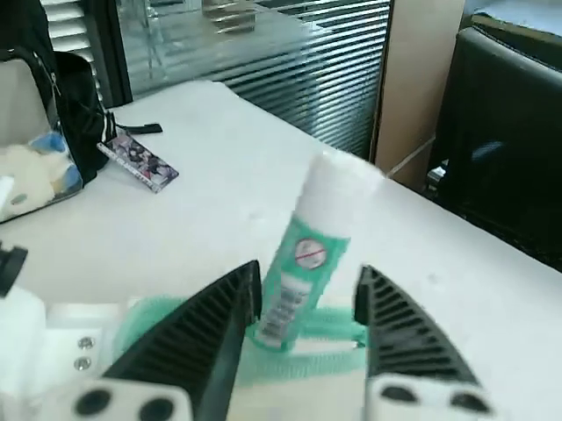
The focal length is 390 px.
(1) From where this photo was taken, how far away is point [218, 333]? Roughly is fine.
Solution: Around 99 mm
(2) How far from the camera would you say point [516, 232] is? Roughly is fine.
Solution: Around 644 mm
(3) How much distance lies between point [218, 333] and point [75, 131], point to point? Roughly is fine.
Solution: Around 468 mm
